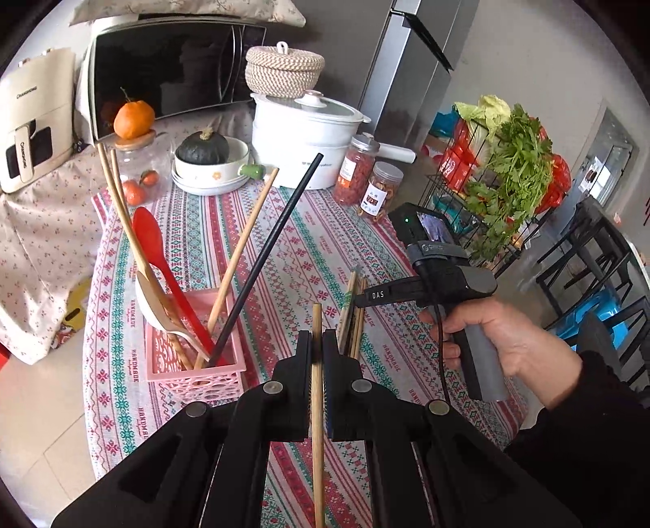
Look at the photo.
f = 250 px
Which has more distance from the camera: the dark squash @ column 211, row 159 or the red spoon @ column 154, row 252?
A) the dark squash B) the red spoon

A

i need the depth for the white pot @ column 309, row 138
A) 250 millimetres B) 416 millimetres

B

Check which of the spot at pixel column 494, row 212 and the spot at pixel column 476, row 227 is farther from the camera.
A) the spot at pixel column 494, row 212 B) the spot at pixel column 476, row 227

B

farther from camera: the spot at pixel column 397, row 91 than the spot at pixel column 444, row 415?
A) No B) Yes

B

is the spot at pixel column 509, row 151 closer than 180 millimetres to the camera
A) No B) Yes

A

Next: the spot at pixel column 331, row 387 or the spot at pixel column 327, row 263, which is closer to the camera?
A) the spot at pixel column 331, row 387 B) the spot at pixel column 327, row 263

A

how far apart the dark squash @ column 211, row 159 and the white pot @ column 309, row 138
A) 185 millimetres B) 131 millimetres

A

